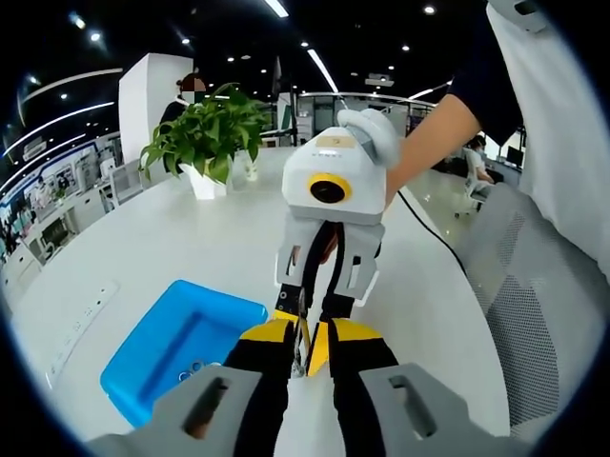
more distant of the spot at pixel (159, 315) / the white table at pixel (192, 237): white table at pixel (192, 237)
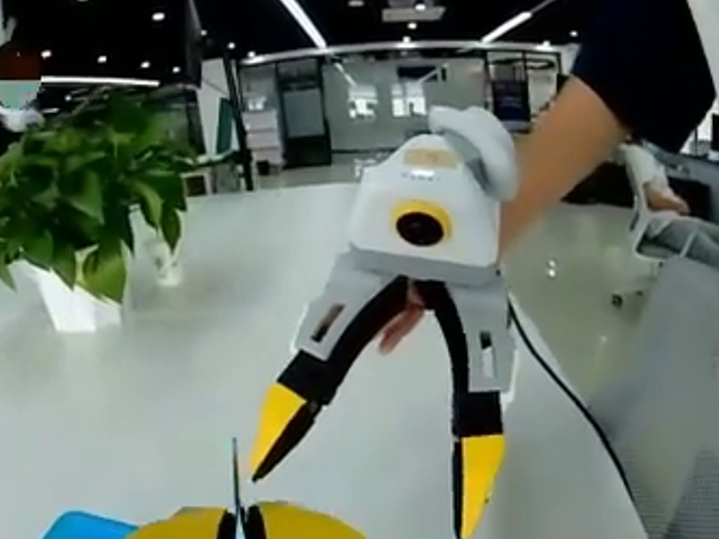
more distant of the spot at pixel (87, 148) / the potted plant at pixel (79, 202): spot at pixel (87, 148)
